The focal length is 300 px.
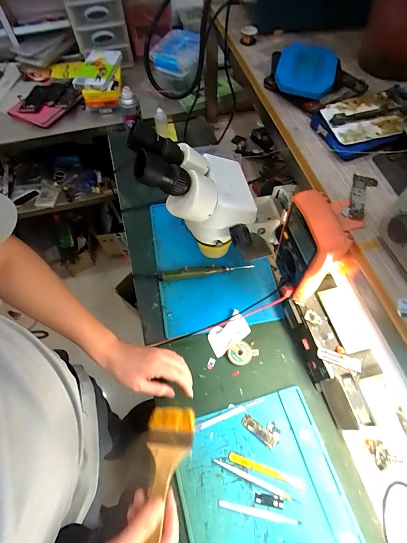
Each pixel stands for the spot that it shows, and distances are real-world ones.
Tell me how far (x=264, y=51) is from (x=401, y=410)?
67.5cm

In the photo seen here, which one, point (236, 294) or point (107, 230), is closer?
point (236, 294)

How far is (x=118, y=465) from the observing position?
114.5 cm

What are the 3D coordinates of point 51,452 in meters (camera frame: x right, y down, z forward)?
(-0.155, 0.184, 0.304)

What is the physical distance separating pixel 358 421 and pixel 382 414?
119 mm

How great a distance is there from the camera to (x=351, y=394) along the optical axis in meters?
0.464

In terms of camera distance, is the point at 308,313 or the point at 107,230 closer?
the point at 308,313

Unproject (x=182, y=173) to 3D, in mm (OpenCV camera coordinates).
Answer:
(-29, -135, 410)

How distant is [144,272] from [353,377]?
44.3 cm

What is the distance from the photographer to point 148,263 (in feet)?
2.183

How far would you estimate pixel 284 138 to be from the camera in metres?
0.462

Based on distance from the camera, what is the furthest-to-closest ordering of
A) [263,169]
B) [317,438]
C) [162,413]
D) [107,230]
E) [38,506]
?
[107,230]
[263,169]
[317,438]
[162,413]
[38,506]

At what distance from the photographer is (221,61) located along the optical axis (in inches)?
31.29

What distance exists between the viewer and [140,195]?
0.751 metres

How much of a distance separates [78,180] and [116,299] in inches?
24.30

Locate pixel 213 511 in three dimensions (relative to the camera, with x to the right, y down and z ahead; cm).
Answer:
(1.5, 37.0, 46.2)

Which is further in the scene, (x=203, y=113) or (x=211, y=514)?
(x=203, y=113)

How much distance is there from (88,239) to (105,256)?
117 mm

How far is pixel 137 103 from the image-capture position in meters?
0.776

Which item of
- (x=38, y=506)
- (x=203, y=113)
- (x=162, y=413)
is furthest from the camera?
(x=203, y=113)

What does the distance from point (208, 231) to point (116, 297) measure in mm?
1076

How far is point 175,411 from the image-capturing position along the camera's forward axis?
44.2cm

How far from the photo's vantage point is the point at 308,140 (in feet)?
1.428
